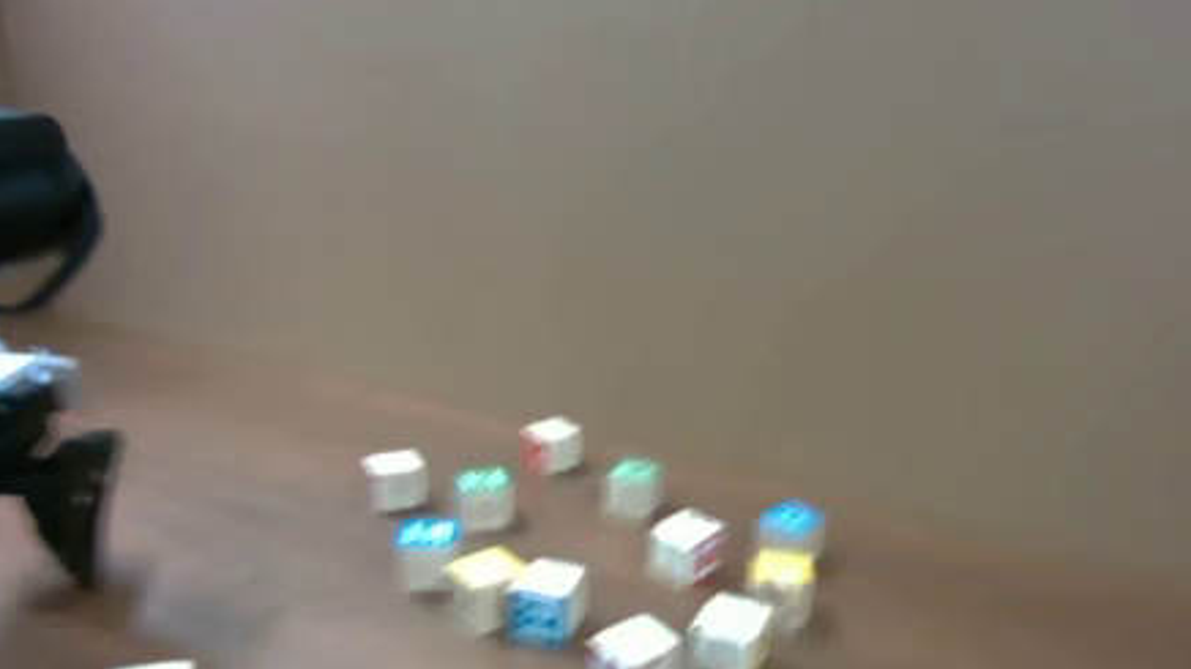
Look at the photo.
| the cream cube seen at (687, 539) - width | 4.4 cm |
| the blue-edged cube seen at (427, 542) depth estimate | 48.5 cm |
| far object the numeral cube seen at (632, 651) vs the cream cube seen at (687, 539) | The cream cube |
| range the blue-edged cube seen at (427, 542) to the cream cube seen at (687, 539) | 14.6 cm |
